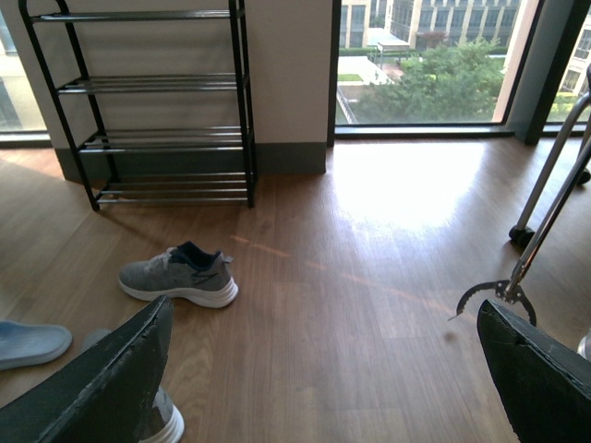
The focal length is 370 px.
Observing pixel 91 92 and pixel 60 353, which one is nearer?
pixel 60 353

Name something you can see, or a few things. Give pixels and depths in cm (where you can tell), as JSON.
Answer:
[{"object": "metal wheeled stand", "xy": [535, 196], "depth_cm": 89.9}, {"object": "rack", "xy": [147, 86]}]

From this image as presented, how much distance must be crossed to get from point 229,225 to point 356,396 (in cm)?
60.8

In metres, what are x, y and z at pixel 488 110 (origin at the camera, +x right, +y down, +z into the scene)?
(0.912, -0.546, 1.723)

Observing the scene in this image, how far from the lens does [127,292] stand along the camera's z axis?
80.6cm

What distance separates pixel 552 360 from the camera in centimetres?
7.4

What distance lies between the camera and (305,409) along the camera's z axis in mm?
609

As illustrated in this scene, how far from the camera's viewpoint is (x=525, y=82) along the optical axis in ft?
5.131

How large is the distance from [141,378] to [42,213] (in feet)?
4.288

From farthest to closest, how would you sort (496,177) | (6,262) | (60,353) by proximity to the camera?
(496,177), (6,262), (60,353)

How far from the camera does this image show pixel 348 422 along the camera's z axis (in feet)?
1.933

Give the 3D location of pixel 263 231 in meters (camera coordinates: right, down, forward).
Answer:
(-0.091, 0.015, 1.041)

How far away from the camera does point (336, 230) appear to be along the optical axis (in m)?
1.031

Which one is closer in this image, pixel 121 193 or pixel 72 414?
pixel 72 414

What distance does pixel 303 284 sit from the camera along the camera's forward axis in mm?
850

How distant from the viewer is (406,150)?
150.0cm

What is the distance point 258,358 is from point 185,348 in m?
0.145

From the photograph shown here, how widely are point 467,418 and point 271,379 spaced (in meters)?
0.331
